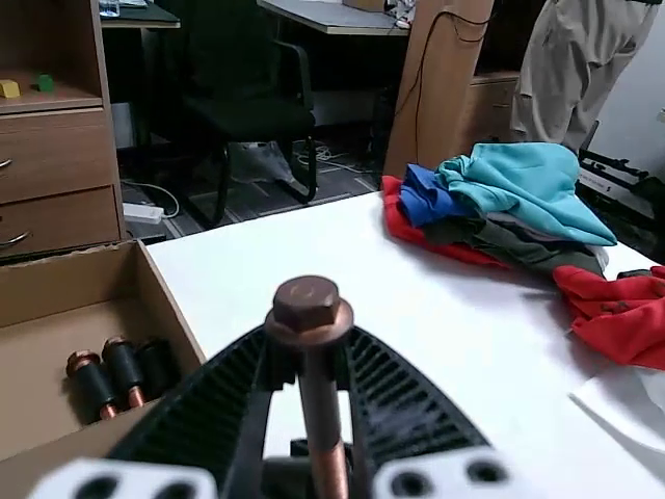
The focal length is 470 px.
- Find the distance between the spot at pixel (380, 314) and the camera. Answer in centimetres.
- 41.0 cm
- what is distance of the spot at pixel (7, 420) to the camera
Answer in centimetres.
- 28.3 cm
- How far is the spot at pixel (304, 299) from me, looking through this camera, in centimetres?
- 12.1 cm
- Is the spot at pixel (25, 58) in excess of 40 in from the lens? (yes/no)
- Yes
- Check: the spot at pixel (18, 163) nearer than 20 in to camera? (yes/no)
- No
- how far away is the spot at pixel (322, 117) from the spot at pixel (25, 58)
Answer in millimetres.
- 1598 mm
